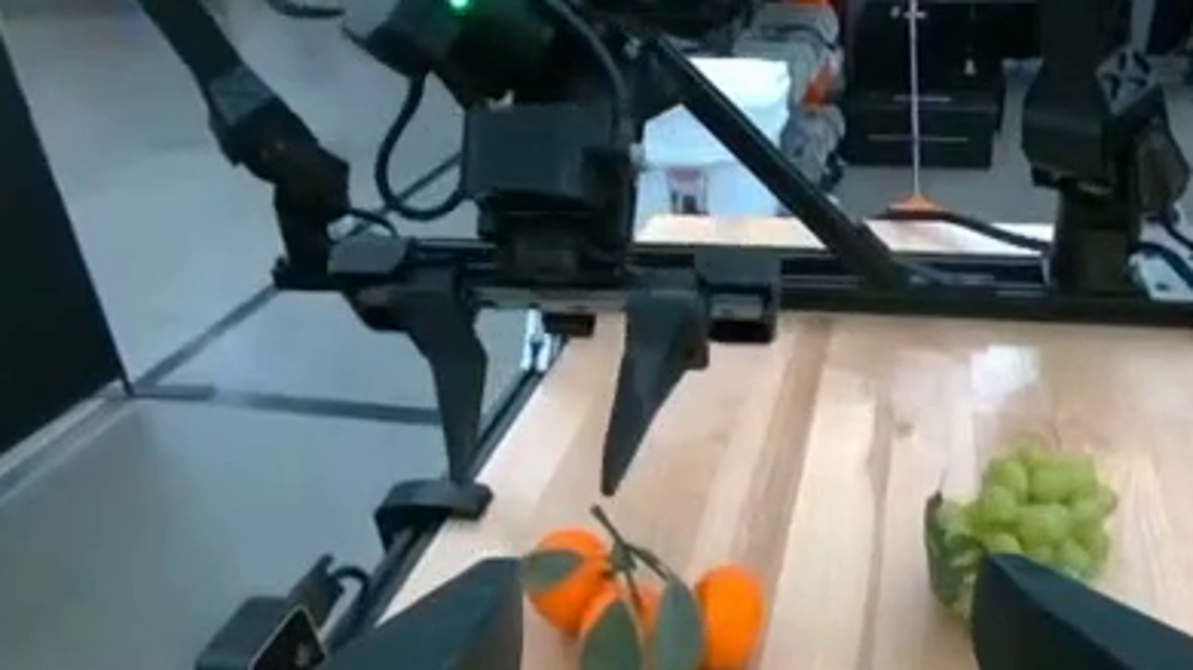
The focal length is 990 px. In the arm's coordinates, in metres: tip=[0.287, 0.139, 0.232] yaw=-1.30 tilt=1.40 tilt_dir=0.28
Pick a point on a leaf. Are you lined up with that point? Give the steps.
Leaf: pixel (607, 653)
Spot straight below the gripper: below the image
Error right in the image ≈ -0.048 m
Error up in the image ≈ 0.216 m
Image right, in the arm's axes = (cos(yaw), sin(yaw)) = (cos(-1.30), sin(-1.30)) = (0.267, -0.964)
Image up, in the arm's axes = (-sin(yaw), cos(yaw)) = (0.964, 0.267)
Move = error right × image right + error up × image up = -0.048 × (0.267, -0.964) + 0.216 × (0.964, 0.267) = (0.195, 0.104) m
Target = tip + move = (0.287, 0.139) + (0.195, 0.104) = (0.482, 0.243) m
Length of the move = √(0.195² + 0.104²) = 0.221 m
Lined up (within 0.02 m)? 0.221 ≥ 0.02, so no
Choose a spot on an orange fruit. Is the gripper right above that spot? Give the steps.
Orange fruit: pixel (729, 588)
Spot straight below the gripper: below the image
Error right in the image ≈ 0.004 m
Error up in the image ≈ 0.240 m
Image right, in the arm's axes = (cos(yaw), sin(yaw)) = (cos(-1.30), sin(-1.30)) = (0.267, -0.964)
Image up, in the arm's axes = (-sin(yaw), cos(yaw)) = (0.964, 0.267)
Move = error right × image right + error up × image up = 0.004 × (0.267, -0.964) + 0.240 × (0.964, 0.267) = (0.232, 0.060) m
Target = tip + move = (0.287, 0.139) + (0.232, 0.060) = (0.519, 0.199) m
Length of the move = √(0.232² + 0.060²) = 0.240 m
Lined up (within 0.02 m)? 0.240 ≥ 0.02, so no
